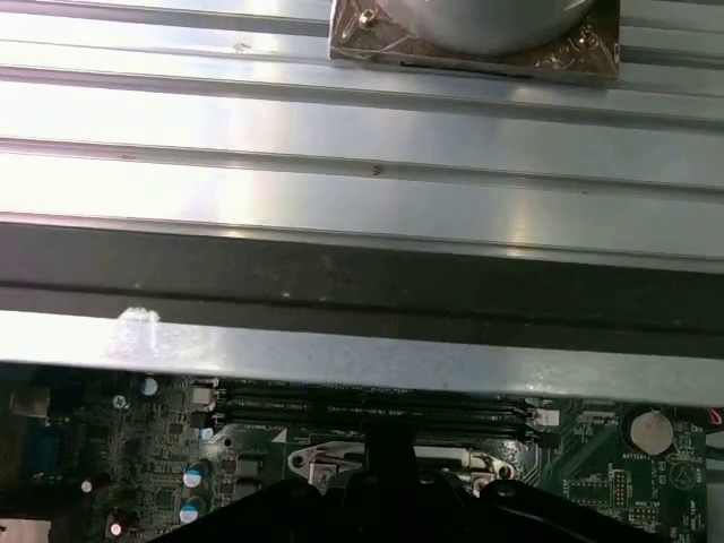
- What depth would a depth sensor at the camera report for pixel (x=565, y=156) in inches? No need to be exact.
- 10 inches
- Which is farther away in this picture, pixel (x=290, y=71) or pixel (x=641, y=395)?
- Pixel (x=290, y=71)
- Give me the range from the camera to pixel (x=382, y=149). Measure in inches. No need to be exact.
- 10 inches
- Is the distance from the camera to pixel (x=535, y=175) smaller than the distance from the camera to pixel (x=281, y=334)?
- No
